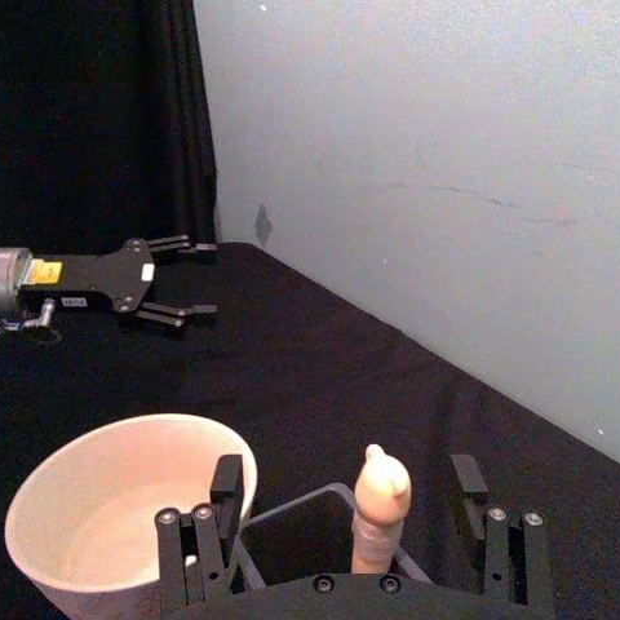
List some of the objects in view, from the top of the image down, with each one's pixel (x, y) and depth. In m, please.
1. beige rubber toy: [382, 487]; 0.154 m
2. white bucket: [80, 527]; 0.304 m
3. gray plastic tray: [308, 535]; 0.211 m

